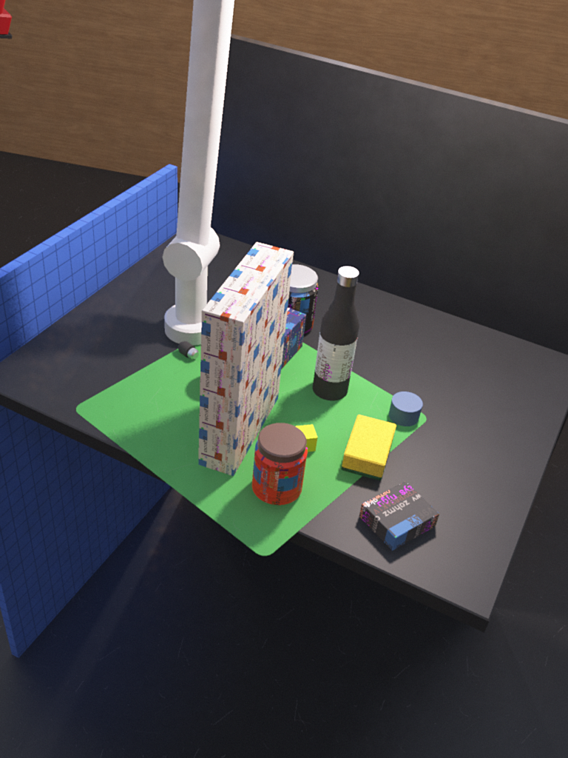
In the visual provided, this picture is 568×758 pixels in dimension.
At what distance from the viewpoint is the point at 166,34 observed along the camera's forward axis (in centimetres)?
328.3

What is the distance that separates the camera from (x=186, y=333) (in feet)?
4.52

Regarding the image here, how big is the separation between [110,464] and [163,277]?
54.4 centimetres

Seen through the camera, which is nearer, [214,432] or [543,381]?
[214,432]

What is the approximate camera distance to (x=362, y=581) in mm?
2063

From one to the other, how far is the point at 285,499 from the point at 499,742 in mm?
1020

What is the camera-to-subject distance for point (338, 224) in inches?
63.95

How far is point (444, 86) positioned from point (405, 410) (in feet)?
7.57

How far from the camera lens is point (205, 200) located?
1.24m

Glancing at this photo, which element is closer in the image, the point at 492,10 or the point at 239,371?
the point at 239,371

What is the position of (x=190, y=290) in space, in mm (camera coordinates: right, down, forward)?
(-158, -149, 1343)

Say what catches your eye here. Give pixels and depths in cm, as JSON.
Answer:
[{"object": "jar", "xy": [279, 463], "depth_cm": 107.9}]

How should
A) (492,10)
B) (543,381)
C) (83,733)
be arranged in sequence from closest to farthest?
(543,381)
(83,733)
(492,10)

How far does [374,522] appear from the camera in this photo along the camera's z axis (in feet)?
3.61

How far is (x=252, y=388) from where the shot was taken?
1130 mm

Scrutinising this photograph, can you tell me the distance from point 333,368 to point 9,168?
2.90 metres

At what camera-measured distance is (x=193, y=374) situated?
1.34m

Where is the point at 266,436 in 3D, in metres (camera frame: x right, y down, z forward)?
(-0.024, 0.079, 1.094)
